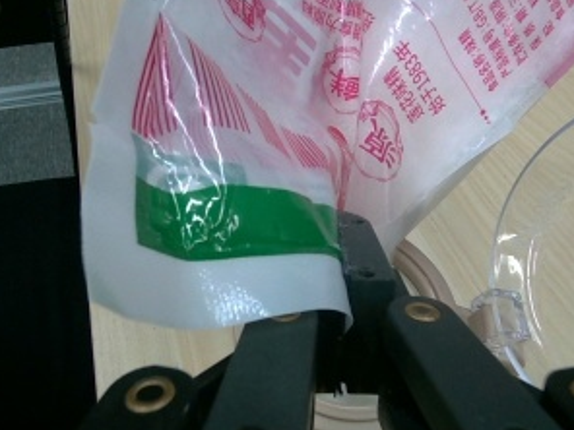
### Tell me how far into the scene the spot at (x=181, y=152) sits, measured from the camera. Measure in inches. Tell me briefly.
The estimated depth of the spot at (x=181, y=152) from the camera is 3.4 inches.

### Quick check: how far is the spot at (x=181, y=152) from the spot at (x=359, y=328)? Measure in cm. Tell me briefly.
The real-world distance between the spot at (x=181, y=152) and the spot at (x=359, y=328) is approximately 5.0 centimetres.

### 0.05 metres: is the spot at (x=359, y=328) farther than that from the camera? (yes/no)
Yes

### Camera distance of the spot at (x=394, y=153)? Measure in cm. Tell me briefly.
The spot at (x=394, y=153) is at a depth of 12.1 centimetres.

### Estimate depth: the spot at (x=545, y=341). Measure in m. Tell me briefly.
The camera is separated from the spot at (x=545, y=341) by 0.239 metres.

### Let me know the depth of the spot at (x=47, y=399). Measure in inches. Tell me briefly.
In camera coordinates, the spot at (x=47, y=399) has a depth of 12.4 inches.

